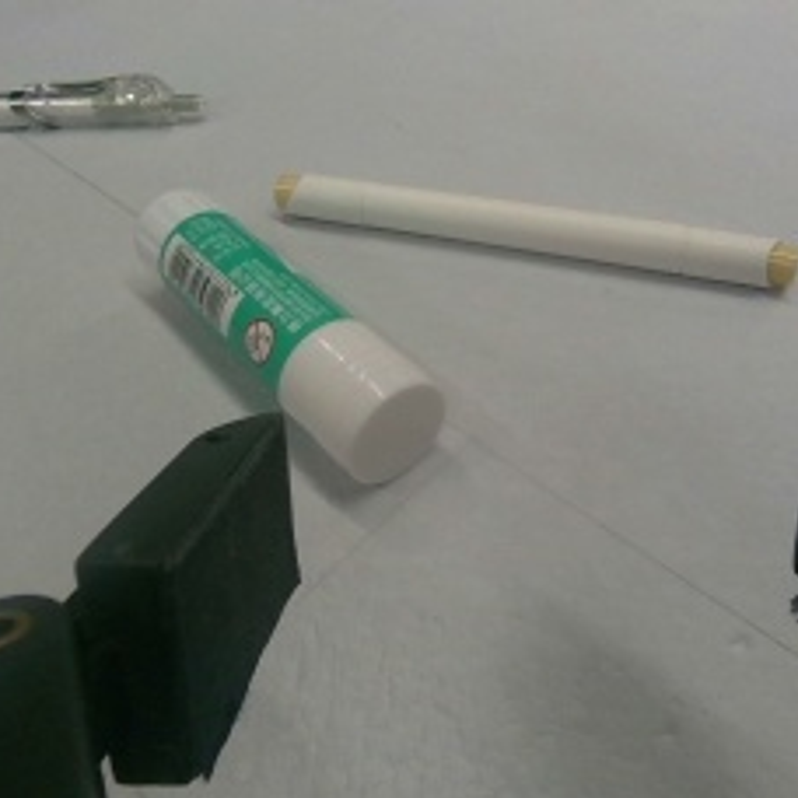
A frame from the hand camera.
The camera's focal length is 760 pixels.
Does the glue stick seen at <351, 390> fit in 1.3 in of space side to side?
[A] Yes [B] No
A
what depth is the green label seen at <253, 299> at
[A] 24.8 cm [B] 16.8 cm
B
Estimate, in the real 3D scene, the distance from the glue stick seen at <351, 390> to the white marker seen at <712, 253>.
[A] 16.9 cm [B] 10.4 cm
B
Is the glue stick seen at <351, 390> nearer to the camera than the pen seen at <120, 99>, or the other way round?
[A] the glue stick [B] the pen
A
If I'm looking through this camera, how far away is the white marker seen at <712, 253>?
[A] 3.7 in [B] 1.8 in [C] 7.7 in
C
